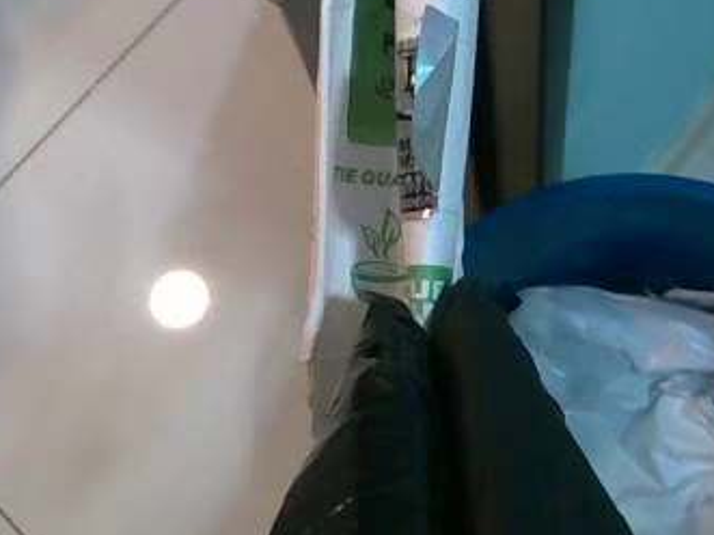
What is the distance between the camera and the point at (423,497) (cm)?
6.9cm
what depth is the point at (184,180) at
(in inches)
34.7in
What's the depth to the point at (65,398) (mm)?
828mm
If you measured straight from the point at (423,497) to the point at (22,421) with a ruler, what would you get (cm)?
83.3cm
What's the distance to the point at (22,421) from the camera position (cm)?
82.7cm
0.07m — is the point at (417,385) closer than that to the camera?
no
